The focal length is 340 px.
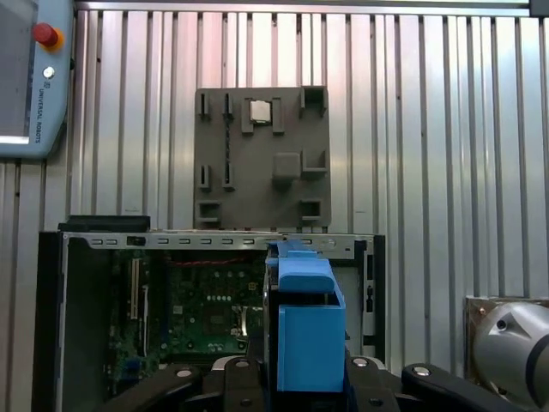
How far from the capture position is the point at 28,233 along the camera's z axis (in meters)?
0.521

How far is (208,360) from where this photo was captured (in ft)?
1.612

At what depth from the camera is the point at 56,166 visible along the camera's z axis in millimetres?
528

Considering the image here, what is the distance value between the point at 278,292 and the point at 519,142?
599mm

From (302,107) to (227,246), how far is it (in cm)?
24.9

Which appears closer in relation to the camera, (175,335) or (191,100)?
(175,335)

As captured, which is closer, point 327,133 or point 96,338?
point 96,338

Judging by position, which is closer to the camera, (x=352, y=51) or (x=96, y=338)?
(x=96, y=338)

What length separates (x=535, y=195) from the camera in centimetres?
53.8

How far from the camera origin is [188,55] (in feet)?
1.773

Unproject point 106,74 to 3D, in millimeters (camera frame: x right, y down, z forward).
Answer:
(-264, -216, 537)

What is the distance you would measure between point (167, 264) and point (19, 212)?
25.2 centimetres

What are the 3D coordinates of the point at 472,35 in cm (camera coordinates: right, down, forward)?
(32.8, -28.6, 55.2)

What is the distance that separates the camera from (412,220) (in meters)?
0.532

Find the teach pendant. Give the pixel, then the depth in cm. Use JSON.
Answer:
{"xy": [30, 77], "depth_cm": 49.9}

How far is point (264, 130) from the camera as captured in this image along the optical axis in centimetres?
52.6

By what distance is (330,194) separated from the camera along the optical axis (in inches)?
20.90

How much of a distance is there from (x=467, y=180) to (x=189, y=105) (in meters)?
0.458
